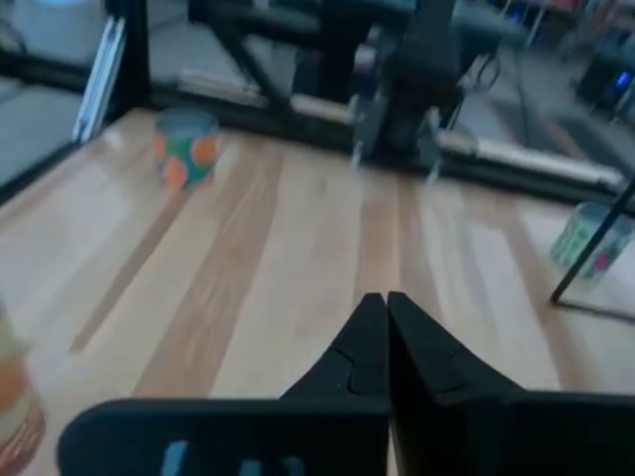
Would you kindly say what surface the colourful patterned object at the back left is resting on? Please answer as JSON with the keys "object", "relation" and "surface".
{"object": "colourful patterned object", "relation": "on", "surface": "wooden table"}

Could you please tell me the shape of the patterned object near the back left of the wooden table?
Roughly cylindrical

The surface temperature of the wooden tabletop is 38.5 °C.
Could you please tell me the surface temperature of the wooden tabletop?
38.5 °C

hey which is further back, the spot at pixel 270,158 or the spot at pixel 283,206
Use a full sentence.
When the spot at pixel 270,158 and the spot at pixel 283,206 are compared by camera distance, the farther is the spot at pixel 270,158.

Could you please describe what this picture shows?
A blurry view from above a dark gripper shows a striped wooden tabletop with a few colourful patterned cup-like objects around its edges and dark metal framework behind it.

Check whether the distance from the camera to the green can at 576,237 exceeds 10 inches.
yep

